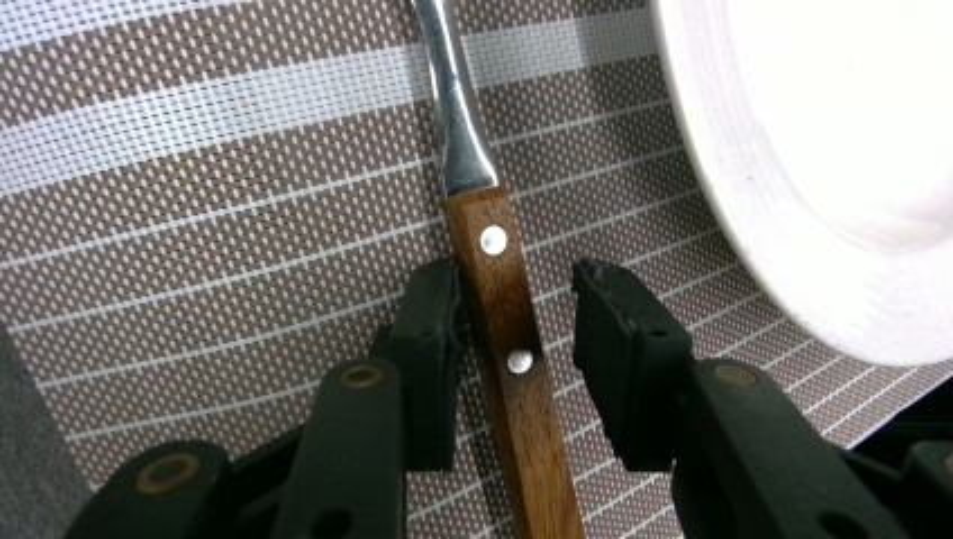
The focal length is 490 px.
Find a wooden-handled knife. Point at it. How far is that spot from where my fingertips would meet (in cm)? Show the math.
Where the fingertips would meet: pixel (514, 297), depth ≈ 11.2 cm
Wooden-handled knife: pixel (484, 234), depth ≈ 8.4 cm
Ahead = object depth - fingertip depth = 8.4 - 11.2 = -2.8 cm
Right of the fingertips ≈ -0.7 cm
Down from the fingertips ≈ -1.2 cm
Total distance = √(ahead² + right² + down²) = √((-2.8)² + (-0.7)² + (-1.2)²) = 3.1 cm
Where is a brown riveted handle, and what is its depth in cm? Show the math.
Position in the image: (527, 432)
Opposite edges: (482, 373), (541, 360)
Size in the image = √((541 - 482)² + (373 - 360)²) = 60 px
Physical size ≈ 1.1 cm
Distance = focal length × physical size / size in the image = 490 × 1.1 / 60 = 9.0 cm
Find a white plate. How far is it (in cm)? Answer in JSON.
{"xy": [812, 81], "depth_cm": 13.8}
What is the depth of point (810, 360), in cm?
16.5
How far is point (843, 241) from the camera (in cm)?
12.0
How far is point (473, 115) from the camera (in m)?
0.10
